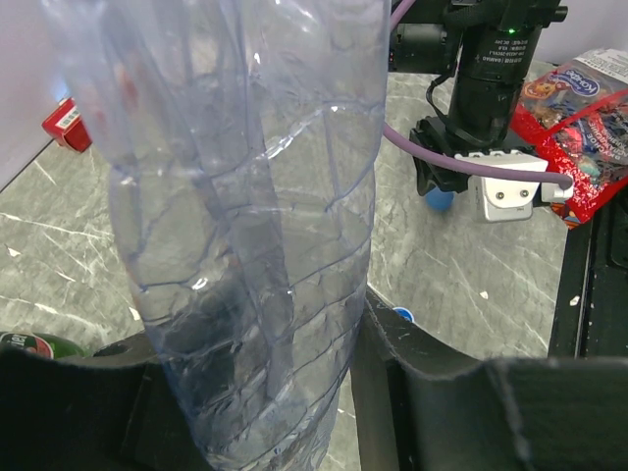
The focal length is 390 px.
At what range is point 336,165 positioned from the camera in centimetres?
8.2

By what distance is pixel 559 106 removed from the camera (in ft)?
1.550

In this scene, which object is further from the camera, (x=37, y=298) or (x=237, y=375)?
(x=37, y=298)

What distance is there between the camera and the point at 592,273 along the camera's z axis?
1.404 feet

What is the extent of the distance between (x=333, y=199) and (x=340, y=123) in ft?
0.054

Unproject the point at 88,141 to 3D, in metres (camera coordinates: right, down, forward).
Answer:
(-0.327, -0.140, 0.555)

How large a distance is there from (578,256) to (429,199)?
7.12 inches

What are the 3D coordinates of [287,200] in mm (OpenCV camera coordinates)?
(-5, -8, 78)

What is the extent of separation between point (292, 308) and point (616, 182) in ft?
1.679

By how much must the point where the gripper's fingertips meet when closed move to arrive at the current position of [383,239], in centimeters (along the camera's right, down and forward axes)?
(9.0, -1.5, 31.1)

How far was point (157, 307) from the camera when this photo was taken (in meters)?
0.068

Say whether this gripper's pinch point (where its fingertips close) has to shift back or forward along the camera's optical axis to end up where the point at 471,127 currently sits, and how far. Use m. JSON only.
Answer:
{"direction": "forward", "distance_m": 0.191}

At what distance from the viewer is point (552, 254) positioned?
440 mm

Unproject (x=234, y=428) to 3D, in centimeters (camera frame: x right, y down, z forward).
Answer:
(-1.8, 4.4, 8.9)

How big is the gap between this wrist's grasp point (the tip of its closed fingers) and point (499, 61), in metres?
0.262

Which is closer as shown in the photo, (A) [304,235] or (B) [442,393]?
(B) [442,393]

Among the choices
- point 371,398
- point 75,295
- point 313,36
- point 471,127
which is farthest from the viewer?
point 75,295

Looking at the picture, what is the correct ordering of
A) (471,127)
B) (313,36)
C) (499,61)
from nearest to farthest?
(313,36)
(499,61)
(471,127)

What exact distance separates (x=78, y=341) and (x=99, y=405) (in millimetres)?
439

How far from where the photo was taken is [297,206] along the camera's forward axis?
0.263 ft

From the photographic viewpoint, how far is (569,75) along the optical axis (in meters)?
0.485

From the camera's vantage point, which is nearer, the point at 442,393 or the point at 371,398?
the point at 442,393

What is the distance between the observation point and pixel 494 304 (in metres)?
0.415

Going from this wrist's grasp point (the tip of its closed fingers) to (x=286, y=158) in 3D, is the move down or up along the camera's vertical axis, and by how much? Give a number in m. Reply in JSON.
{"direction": "up", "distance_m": 0.033}

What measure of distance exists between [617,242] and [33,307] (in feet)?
2.228

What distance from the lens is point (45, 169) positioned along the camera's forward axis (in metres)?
0.541
